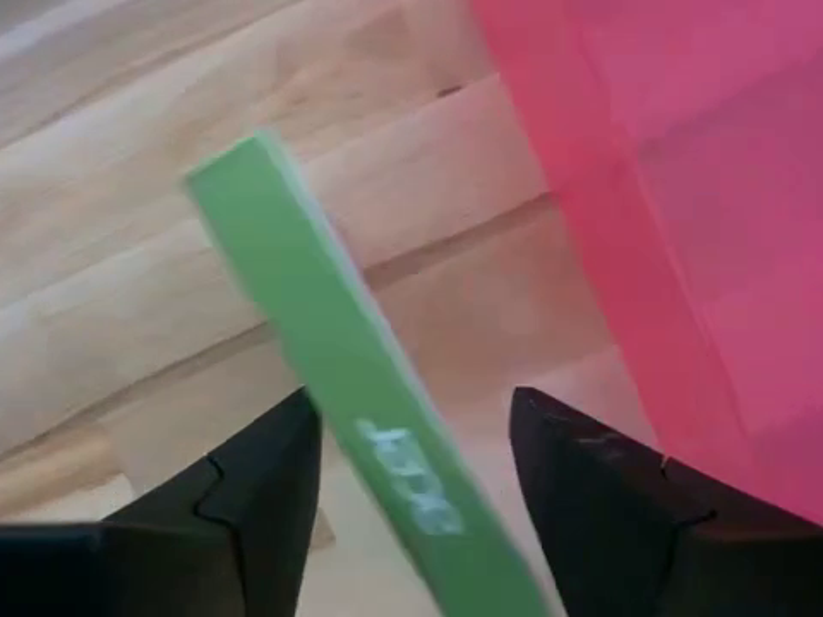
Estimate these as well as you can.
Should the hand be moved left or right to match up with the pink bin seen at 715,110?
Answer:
right
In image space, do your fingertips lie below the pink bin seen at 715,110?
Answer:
yes
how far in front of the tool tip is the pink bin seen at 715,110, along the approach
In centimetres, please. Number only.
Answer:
7.9
